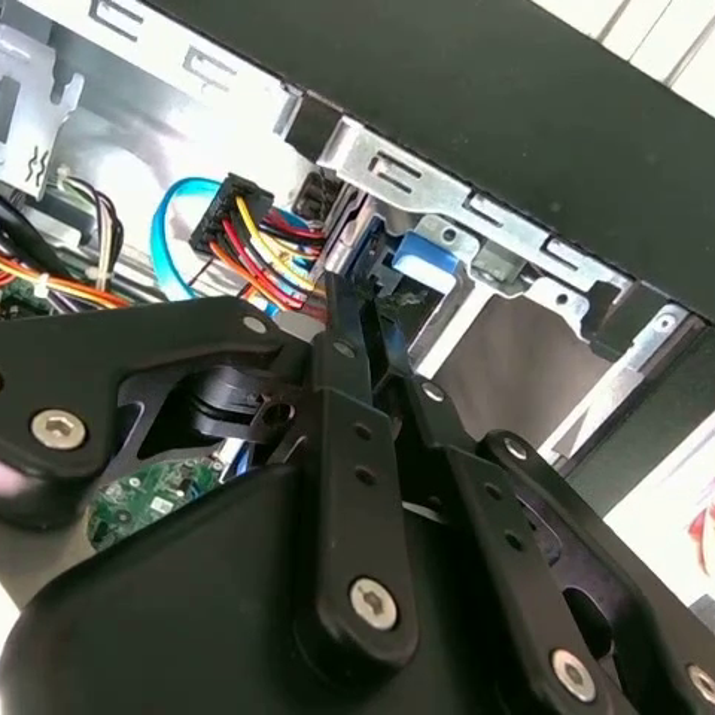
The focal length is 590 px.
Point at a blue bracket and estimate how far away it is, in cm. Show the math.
Pixel: (420, 253)
Endpoints: (398, 247), (454, 277)
Size in pixels = √((454 - 398)² + (277 - 247)²) = 64 px
Actual size ≈ 1.7 cm
Depth = focal length × actual size / size in pixels = 590 × 1.7 / 64 = 15.7 cm
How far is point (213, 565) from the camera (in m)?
0.068
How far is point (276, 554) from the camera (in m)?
0.073
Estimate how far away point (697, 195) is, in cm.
12.9
